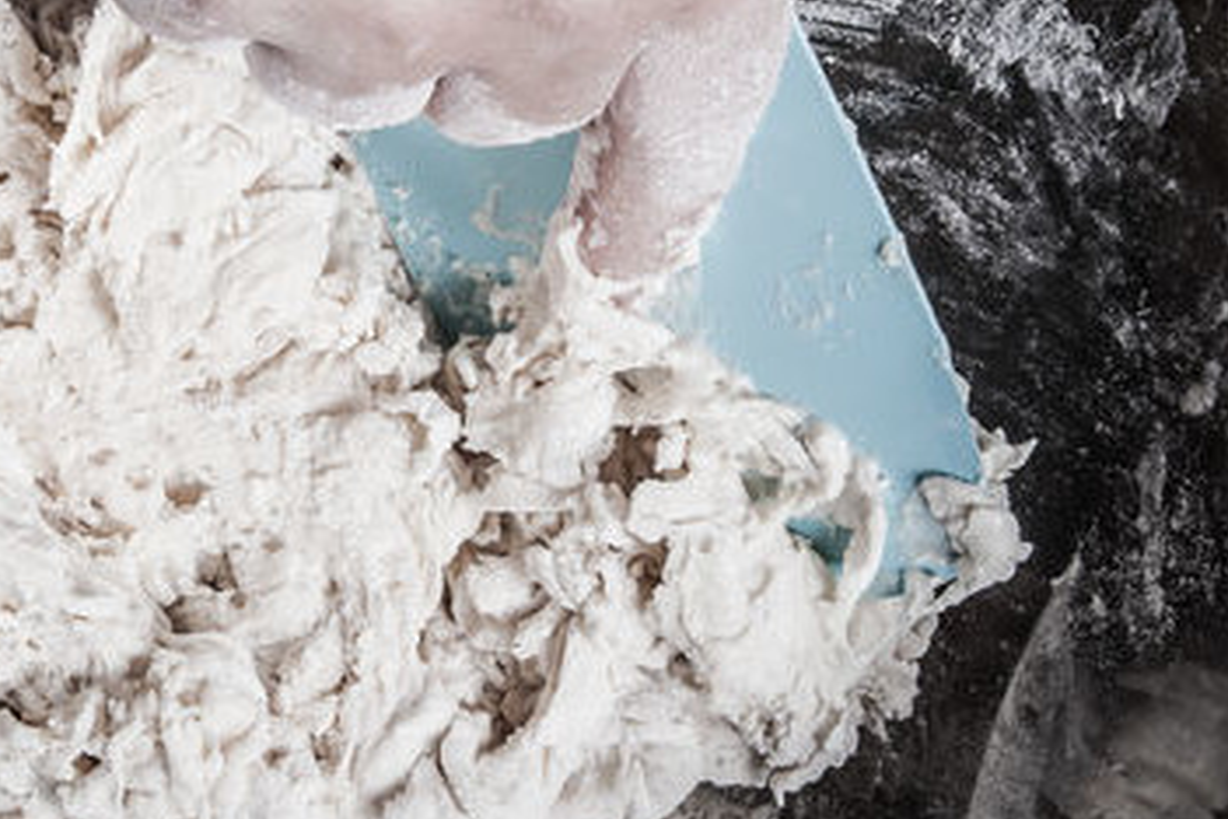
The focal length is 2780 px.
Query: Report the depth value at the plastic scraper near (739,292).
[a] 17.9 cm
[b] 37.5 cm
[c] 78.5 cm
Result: b
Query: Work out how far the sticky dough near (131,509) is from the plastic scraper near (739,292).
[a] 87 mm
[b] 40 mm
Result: a
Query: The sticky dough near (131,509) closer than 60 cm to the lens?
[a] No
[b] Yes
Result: b
